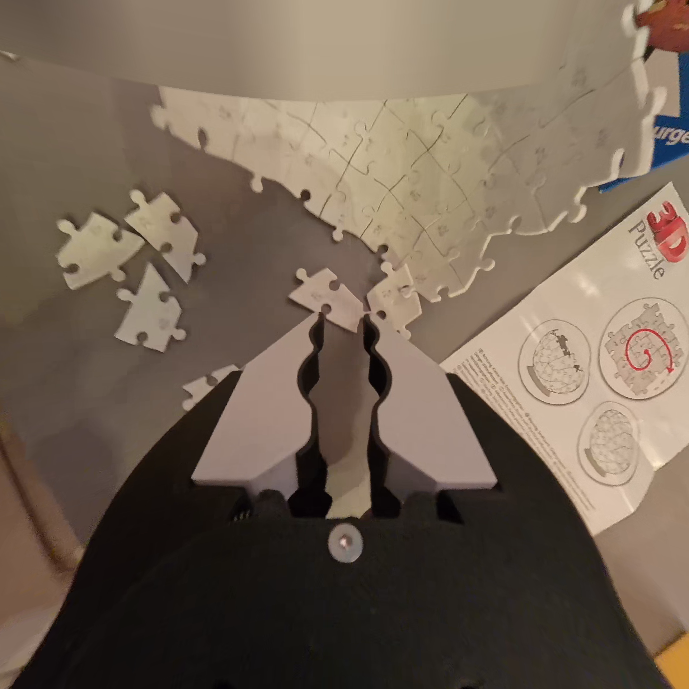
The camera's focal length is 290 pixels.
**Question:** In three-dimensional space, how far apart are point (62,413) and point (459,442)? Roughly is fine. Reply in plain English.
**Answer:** I'd say 7 inches.

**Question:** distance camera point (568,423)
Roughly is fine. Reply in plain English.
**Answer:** Somewhere near 7 inches.

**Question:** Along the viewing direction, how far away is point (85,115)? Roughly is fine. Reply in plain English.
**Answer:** 5 inches.

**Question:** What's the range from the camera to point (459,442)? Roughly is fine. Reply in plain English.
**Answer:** Its depth is about 3 inches.

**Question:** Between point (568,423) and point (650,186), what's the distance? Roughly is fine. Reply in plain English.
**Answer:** Somewhere around 6 inches.

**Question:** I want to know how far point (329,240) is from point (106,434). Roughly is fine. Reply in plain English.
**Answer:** 6 inches

